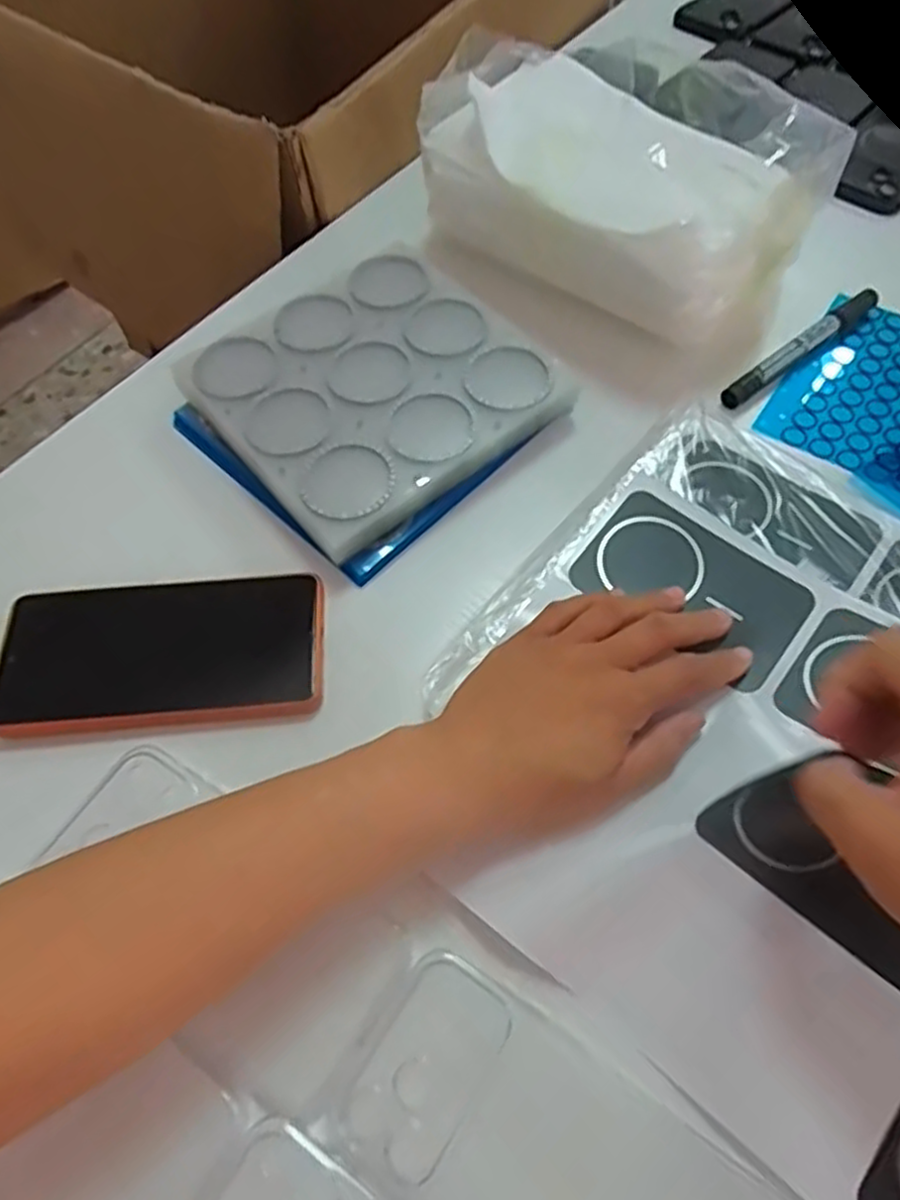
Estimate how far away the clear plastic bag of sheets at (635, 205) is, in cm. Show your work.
Opposite edges: (436, 77), (796, 249)
True size parallel to the image plane ≈ 25.5 cm
Size in pixels = √((796 − 436)² + (249 − 77)²) = 399 px
Focal length ≈ 750 px
Depth = focal length × true size / size in pixels = 750 × 25.5 / 399 = 47.9 cm
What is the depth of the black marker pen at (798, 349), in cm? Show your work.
Opposite edges: (722, 406), (878, 294)
True size parallel to the image plane ≈ 12.1 cm
Size in pixels = √((878 − 722)² + (406 − 294)²) = 192 px
Depth = focal length × true size / size in pixels = 750 × 12.1 / 192 = 47.3 cm
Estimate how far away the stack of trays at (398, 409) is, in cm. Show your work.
Opposite edges: (253, 473), (491, 314)
True size parallel to the image plane ≈ 17.3 cm
Size in pixels = √((491 − 253)² + (473 − 314)²) = 286 px
Depth = focal length × true size / size in pixels = 750 × 17.3 / 286 = 45.4 cm
